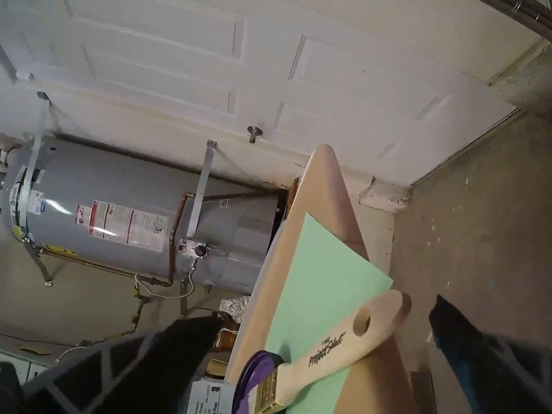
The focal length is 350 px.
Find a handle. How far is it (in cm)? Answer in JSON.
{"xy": [379, 317], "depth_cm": 13.3}
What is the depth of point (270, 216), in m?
1.90
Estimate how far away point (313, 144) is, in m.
1.59
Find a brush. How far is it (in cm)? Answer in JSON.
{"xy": [271, 383], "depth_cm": 21.1}
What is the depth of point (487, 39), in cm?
87.5
